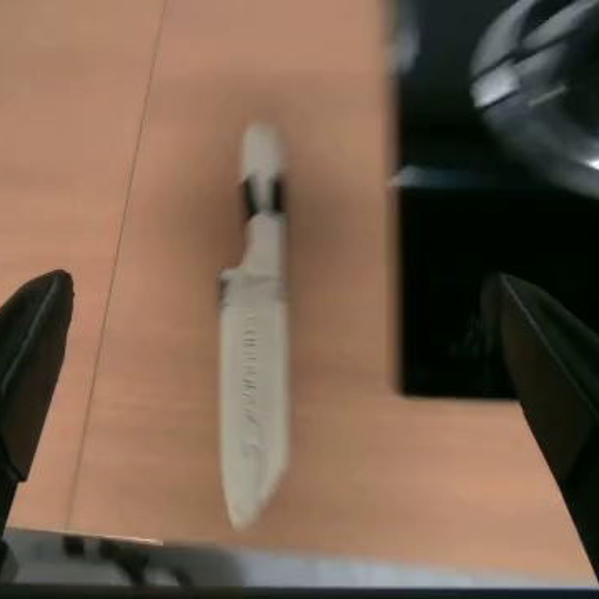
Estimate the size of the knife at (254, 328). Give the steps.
Real size: about 26.7 cm
Opposite edges: (254, 123), (254, 521)
Size in pixels = 521 - 123 = 398 px
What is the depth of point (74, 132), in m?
0.436
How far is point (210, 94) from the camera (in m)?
0.434
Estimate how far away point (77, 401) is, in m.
0.352
